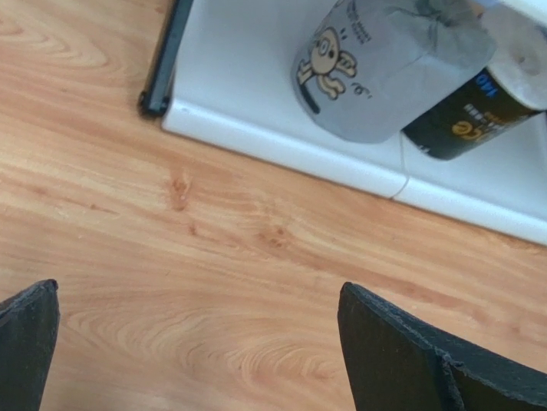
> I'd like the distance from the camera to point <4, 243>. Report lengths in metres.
Looks like 0.300 m.
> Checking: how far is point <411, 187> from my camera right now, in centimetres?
Close to 48.1 cm.
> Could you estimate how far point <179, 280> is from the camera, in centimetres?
It's about 35.5 cm away.
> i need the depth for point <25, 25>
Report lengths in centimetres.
It's 36.4 cm away.
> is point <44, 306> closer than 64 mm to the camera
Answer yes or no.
no
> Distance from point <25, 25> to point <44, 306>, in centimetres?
The distance is about 31.9 cm.
